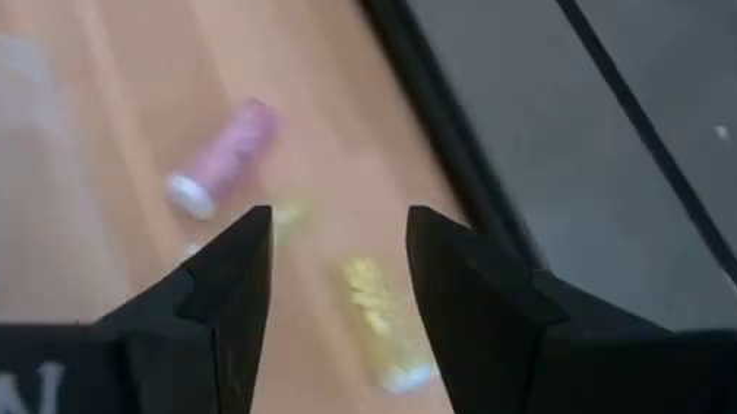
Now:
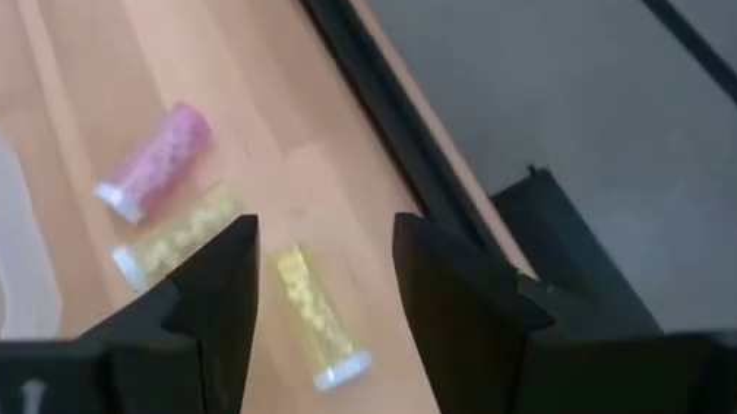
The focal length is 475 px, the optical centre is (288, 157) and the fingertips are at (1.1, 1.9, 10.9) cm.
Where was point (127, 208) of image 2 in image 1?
[200, 204]
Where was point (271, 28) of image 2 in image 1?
[333, 32]
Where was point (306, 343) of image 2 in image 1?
[372, 346]
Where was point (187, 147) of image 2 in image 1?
[258, 143]
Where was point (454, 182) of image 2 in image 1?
[506, 200]
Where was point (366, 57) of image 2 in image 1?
[431, 76]
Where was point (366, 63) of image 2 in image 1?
[430, 81]
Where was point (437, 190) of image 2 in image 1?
[491, 207]
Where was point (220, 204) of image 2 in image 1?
[286, 204]
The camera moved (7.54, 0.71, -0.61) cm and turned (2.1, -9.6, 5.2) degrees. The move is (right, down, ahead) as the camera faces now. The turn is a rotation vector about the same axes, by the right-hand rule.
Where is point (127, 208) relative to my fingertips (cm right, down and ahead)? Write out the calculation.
Same point in image 1: (200, 204)
Lens distortion: small
Corrected for the turn = (200, 204) rotated by (-2.1, 9.6, -5.2) degrees = (286, 225)
Shift in x = 286 - 127 = 159 px
Pixels from centre = 286 - 288 = -2 px
Depth = (focal length * move right - pixels from centre * move ahead) / shift = (475 * 7.54 - (-2) * (-0.61)) / 159 = (3581.5 - 1.22) / 159 = 3580.28 / 159 = 22.5 cm
Right of the camera = (x - centre x) * depth / focal length = (127 - 288) * 22.5 / 475 = -7.6 cm
Down from the camera = (y - centre y) * depth / focal length = (208 - 157) * 22.5 / 475 = 2.4 cm
From the fingertips = (right, down, depth) - fingertips = (-7.6, 2.4, 22.5) - (1.1, 1.9, 10.9) = (-8.7, 0.5, 11.6) cm
If I closed now, would that point be between the fingertips? no
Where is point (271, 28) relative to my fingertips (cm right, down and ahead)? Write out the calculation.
Same point in image 1: (333, 32)
Lens distortion: small
Corrected for the turn = (333, 32) rotated by (-2.1, 9.6, -5.2) degrees = (403, 40)
Shift in x = 403 - 271 = 132 px
Pixels from centre = 403 - 288 = 115 px
Depth = (focal length * move right - pixels from centre * move ahead) / shift = (475 * 7.54 - 115 * (-0.61)) / 132 = (3581.5 - (-70.15)) / 132 = 3651.65 / 132 = 27.7 cm
Right of the camera = (x - centre x) * depth / focal length = (271 - 288) * 27.7 / 475 = -1.0 cm
Down from the camera = (y - centre y) * depth / focal length = (28 - 157) * 27.7 / 475 = -7.5 cm
From the fingertips = (right, down, depth) - fingertips = (-1.0, -7.5, 27.7) - (1.1, 1.9, 10.9) = (-2.1, -9.4, 16.8) cm
If I closed now, would that point be between the fingertips? no
